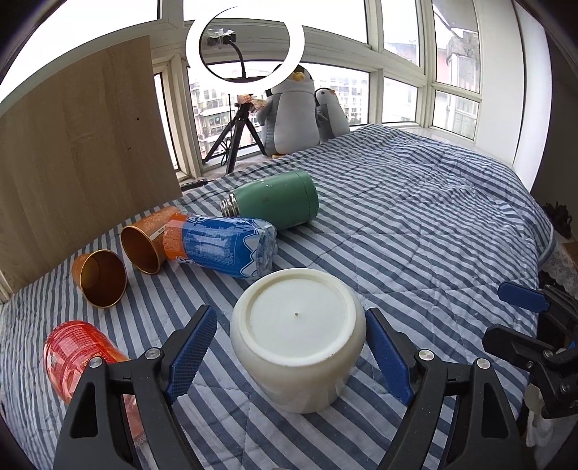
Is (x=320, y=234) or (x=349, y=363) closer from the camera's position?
(x=349, y=363)

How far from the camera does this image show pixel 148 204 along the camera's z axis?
411 mm

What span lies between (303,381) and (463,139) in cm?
187.7

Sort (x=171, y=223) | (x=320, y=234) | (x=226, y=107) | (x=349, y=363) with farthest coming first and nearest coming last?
(x=226, y=107)
(x=320, y=234)
(x=171, y=223)
(x=349, y=363)

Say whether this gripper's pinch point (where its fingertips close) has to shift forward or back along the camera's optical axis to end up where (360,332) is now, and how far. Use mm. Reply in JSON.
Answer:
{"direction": "back", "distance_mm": 35}

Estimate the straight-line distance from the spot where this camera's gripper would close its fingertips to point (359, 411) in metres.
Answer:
0.107

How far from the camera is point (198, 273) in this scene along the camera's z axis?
256 millimetres

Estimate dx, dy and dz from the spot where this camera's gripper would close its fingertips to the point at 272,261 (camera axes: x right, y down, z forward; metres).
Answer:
(-0.021, -0.016, 0.138)

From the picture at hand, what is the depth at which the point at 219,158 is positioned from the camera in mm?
550

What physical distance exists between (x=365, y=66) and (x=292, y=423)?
1.145 m

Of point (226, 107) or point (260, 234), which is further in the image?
point (226, 107)

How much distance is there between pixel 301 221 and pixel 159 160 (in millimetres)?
343

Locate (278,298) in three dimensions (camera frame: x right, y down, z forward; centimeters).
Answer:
(-0.6, 2.6, 11.2)

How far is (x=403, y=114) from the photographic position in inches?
46.46

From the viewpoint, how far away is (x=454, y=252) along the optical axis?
255 mm

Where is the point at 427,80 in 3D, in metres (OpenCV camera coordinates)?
(1.021, -1.236, 1.056)

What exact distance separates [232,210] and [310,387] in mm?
229

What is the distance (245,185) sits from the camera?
0.281 meters

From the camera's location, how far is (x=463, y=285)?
0.210 meters

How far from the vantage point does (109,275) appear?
22.6 centimetres

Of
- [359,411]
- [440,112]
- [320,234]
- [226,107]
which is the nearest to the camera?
[359,411]

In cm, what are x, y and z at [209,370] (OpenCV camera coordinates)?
(-7.1, 10.9, 16.5)

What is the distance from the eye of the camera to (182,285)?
24.3 cm

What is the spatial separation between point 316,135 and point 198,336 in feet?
2.184

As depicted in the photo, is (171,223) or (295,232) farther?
(295,232)

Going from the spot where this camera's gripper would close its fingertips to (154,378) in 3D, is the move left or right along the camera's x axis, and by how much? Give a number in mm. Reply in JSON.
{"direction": "left", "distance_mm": 44}

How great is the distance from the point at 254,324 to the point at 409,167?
1.834ft
